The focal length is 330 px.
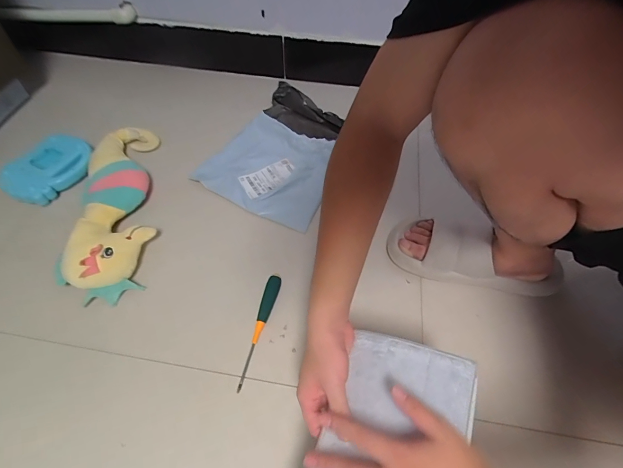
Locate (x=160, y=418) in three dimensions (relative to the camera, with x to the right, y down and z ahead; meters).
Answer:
(-0.223, 0.272, 0.489)

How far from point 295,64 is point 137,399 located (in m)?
0.85

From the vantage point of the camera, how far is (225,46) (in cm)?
106.0

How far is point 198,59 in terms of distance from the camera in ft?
3.76

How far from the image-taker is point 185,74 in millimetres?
1004

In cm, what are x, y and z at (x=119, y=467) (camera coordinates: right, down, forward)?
(-26.4, 32.1, 45.4)

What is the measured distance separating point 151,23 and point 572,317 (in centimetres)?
123.7

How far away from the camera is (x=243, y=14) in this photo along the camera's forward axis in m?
0.93

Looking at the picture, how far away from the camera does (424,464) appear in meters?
0.31

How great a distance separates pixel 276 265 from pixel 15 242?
1.680ft

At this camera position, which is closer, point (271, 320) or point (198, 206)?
point (271, 320)

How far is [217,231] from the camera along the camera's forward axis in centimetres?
69.1

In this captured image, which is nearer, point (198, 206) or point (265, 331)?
point (265, 331)

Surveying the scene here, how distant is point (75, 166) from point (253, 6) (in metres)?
0.64

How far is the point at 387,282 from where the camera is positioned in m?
0.62

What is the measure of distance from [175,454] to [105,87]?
3.536ft

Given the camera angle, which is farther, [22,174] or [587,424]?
[22,174]

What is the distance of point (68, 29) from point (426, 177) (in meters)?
1.13

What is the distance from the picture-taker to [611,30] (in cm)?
17.0

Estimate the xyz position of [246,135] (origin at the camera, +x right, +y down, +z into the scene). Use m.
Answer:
(-0.159, -0.241, 0.808)

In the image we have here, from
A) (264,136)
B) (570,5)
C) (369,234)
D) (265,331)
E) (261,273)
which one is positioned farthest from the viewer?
(264,136)

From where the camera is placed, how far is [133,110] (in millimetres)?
1077

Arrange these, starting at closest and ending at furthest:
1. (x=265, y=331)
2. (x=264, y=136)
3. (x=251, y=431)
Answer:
1. (x=251, y=431)
2. (x=265, y=331)
3. (x=264, y=136)
